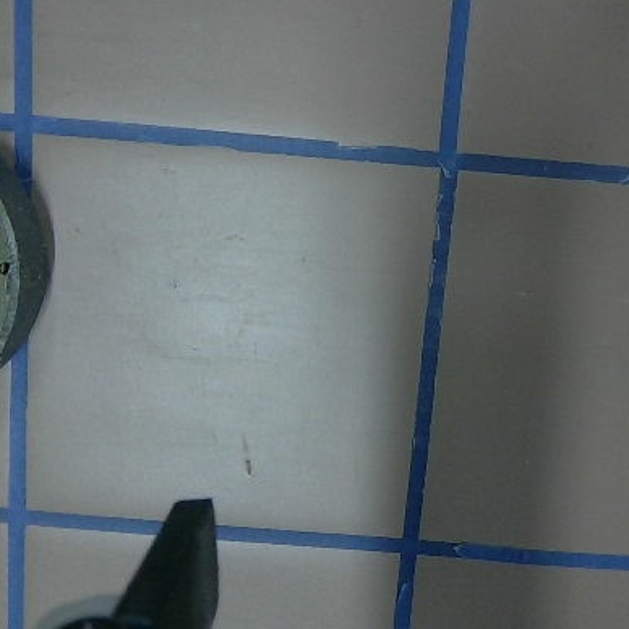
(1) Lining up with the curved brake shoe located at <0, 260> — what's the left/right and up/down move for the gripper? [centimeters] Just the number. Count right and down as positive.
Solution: (-22.4, -1.9)
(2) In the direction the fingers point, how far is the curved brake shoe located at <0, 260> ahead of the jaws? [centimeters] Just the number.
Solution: 25.5
